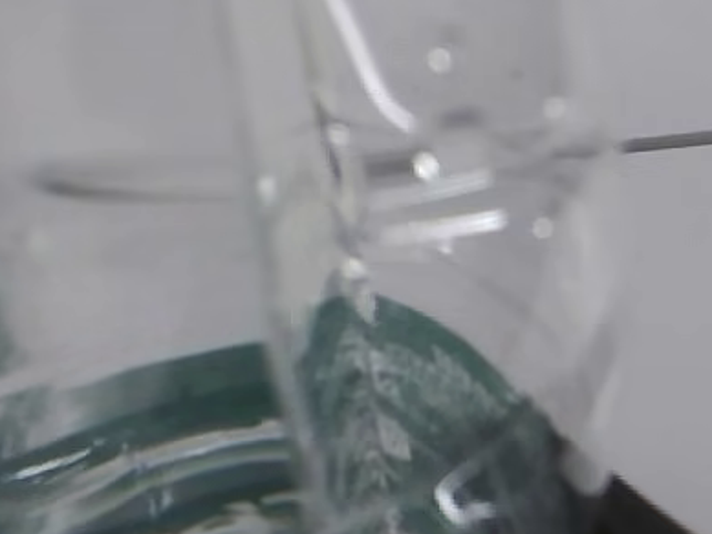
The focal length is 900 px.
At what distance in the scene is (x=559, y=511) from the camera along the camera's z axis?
0.298ft

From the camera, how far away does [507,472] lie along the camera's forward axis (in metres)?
0.104

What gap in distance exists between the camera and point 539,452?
104 mm

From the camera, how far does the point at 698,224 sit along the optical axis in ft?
1.013

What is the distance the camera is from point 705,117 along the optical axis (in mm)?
312

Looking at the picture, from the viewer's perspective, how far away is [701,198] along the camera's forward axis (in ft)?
1.013

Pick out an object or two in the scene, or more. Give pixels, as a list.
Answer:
- clear ribbed bottle (238, 315)
